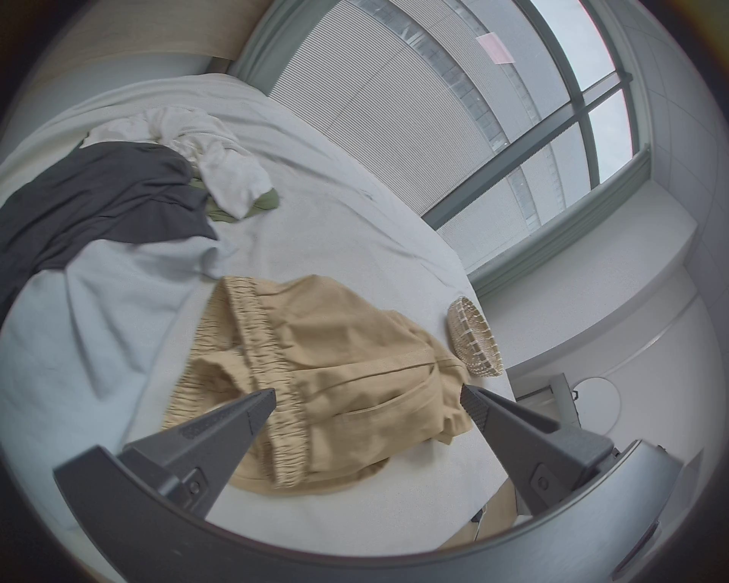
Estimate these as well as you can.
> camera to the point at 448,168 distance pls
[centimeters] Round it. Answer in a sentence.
In camera coordinates, the point at 448,168 has a depth of 115 cm.
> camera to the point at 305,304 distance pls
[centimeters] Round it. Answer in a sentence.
In camera coordinates, the point at 305,304 has a depth of 20 cm.
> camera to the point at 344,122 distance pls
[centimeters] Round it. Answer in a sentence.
In camera coordinates, the point at 344,122 has a depth of 91 cm.
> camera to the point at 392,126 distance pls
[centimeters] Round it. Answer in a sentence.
In camera coordinates, the point at 392,126 has a depth of 94 cm.
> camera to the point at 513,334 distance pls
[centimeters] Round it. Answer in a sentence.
In camera coordinates, the point at 513,334 has a depth of 153 cm.
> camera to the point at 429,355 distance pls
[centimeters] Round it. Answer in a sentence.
In camera coordinates, the point at 429,355 has a depth of 20 cm.
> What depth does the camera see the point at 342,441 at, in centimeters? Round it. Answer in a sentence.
The point at 342,441 appears at a camera distance of 13 cm.
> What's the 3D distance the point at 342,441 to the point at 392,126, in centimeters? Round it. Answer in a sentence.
The straight-line distance between the point at 342,441 and the point at 392,126 is 138 cm.
